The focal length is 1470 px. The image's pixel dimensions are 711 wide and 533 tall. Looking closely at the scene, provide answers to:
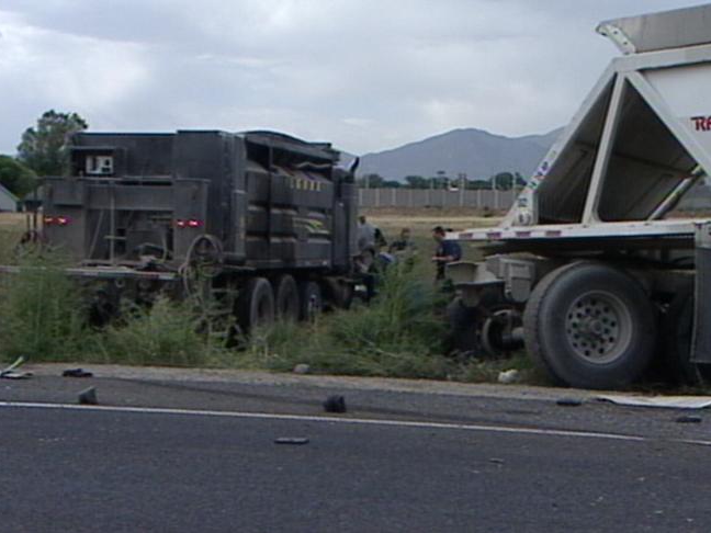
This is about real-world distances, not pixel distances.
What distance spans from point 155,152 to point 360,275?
18.9 feet

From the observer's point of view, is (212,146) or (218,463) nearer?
(218,463)

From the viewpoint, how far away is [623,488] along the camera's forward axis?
7.80 metres

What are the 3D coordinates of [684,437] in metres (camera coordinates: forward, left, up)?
(9.82, -2.18, -1.13)

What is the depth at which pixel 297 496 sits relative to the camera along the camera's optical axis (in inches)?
295

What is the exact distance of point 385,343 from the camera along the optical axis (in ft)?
47.5

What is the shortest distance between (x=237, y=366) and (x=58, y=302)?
206 cm

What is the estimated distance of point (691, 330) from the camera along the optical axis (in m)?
13.0

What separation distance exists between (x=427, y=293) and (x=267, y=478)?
717 centimetres

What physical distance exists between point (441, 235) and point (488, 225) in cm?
449

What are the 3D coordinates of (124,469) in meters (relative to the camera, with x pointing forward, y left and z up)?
(8.13, 1.28, -1.13)

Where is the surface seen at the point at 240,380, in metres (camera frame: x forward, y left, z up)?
(13.04, 1.02, -1.01)

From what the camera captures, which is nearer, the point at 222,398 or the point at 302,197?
the point at 222,398

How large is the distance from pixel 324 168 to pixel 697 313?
9819mm

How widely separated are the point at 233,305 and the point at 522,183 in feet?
15.1

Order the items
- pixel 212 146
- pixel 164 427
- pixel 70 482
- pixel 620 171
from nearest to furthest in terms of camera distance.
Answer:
pixel 70 482 < pixel 164 427 < pixel 620 171 < pixel 212 146

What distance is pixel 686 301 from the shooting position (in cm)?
1311

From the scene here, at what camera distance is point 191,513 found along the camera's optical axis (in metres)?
7.08

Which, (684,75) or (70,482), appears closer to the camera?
(70,482)

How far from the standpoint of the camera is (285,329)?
627 inches

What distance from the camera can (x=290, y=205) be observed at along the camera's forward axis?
1928 centimetres

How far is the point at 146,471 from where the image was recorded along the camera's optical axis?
8.11 metres

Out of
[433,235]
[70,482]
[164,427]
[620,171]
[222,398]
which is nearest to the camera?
[70,482]
